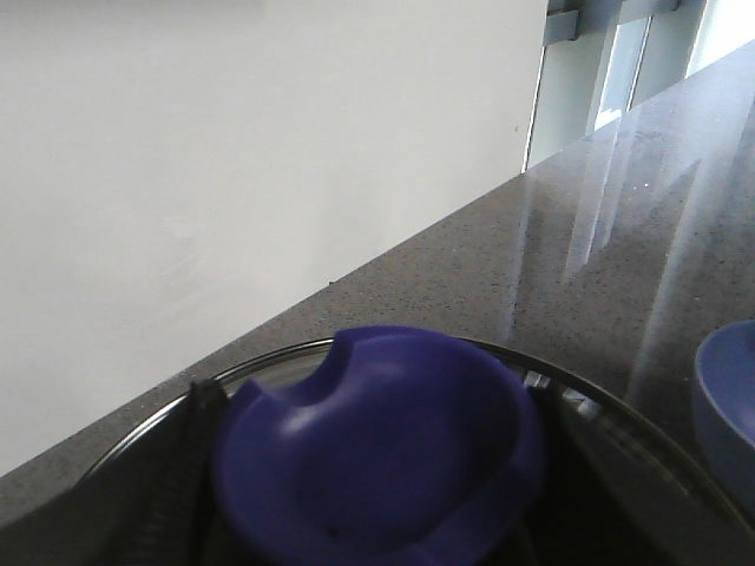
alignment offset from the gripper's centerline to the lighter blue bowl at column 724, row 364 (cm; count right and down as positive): [21, 11]
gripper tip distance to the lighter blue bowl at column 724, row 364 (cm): 32
